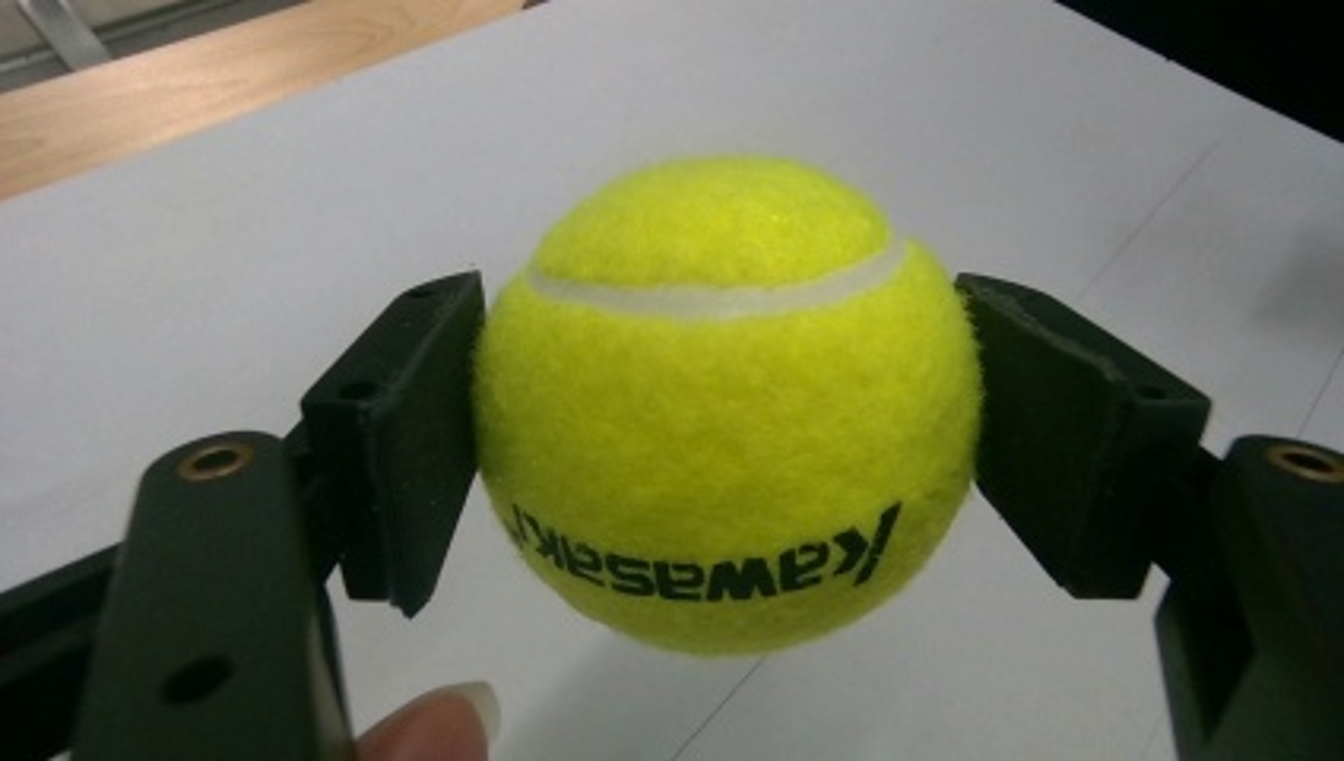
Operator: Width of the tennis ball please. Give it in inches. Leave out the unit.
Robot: 2.7
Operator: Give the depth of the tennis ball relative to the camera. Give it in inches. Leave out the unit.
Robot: 3.1
